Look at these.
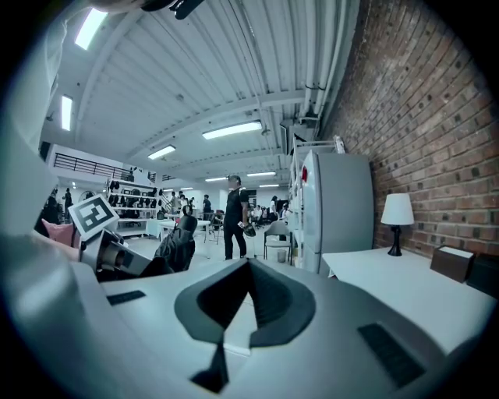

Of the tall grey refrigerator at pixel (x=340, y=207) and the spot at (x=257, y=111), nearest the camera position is the tall grey refrigerator at pixel (x=340, y=207).
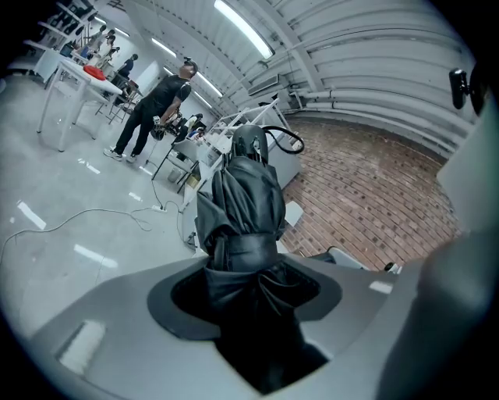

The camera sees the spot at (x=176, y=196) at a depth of 173.1 cm.
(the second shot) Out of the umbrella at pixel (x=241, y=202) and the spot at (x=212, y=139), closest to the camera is the umbrella at pixel (x=241, y=202).
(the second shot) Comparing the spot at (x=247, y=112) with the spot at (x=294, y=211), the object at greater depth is the spot at (x=247, y=112).
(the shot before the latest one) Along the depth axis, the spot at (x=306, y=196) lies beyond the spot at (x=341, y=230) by 35.8 cm.
